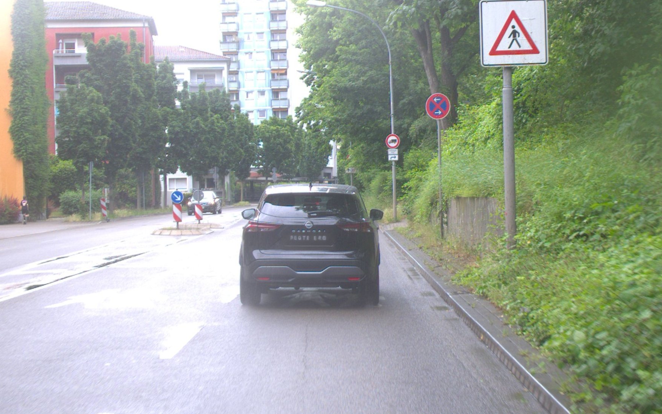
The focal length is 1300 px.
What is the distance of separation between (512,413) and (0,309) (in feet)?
31.6

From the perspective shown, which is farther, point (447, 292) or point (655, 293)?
point (447, 292)

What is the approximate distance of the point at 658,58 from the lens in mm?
18977

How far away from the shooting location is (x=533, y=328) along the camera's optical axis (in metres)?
12.4

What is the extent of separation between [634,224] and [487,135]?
736 inches

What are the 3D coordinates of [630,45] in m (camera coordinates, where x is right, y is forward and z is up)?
(4.31, 18.68, 2.31)

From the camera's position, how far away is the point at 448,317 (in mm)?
15721

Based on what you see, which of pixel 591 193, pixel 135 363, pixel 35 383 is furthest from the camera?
pixel 591 193

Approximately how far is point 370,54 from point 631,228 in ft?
165

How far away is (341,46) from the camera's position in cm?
7731

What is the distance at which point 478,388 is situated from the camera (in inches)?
401

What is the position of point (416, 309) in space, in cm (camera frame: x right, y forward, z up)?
(108, 1652, -129)

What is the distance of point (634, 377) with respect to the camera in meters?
7.63

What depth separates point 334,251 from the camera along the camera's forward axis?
15881 mm

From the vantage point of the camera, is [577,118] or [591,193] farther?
[577,118]

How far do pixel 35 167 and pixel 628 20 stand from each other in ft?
177

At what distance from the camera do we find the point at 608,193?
13.8 m

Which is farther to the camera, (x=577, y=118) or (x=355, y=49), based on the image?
(x=355, y=49)

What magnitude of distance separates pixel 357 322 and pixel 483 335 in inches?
73.7

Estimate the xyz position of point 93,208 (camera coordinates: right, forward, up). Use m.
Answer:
(-12.99, 70.97, -0.07)

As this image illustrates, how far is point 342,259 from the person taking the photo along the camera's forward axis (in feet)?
52.0

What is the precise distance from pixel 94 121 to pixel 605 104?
5290 cm

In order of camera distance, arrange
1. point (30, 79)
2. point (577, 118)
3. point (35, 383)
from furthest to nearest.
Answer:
point (30, 79)
point (577, 118)
point (35, 383)
